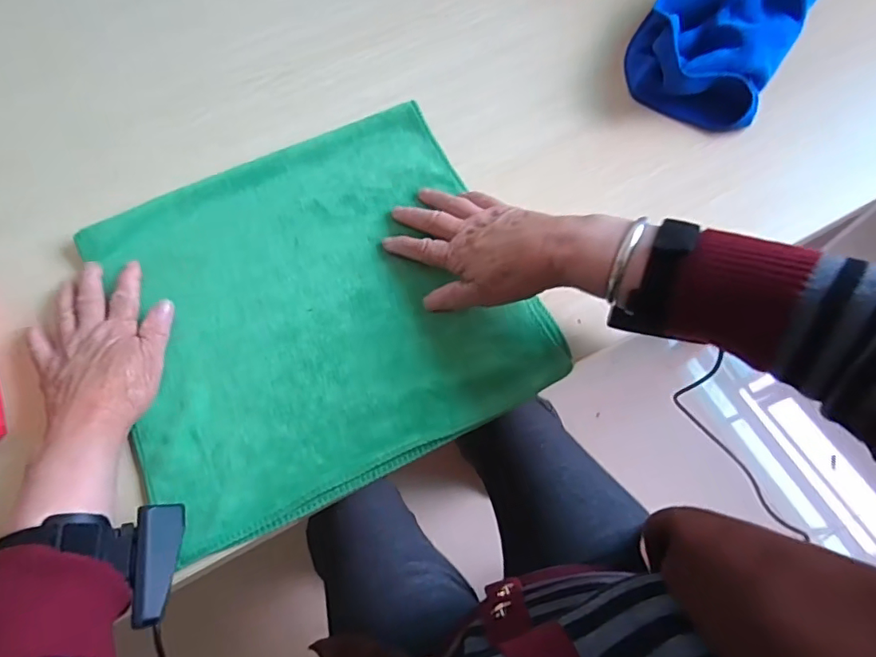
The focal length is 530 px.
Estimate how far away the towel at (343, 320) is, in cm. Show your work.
Opposite edges: (142, 485), (553, 316)
True size ~ 36.9 cm
Size in the image = sqrt((553 - 142)**2 + (485 - 316)**2) = 444 px
Distance = focal length * true size / size in the image = 530 * 36.9 / 444 = 44.0 cm
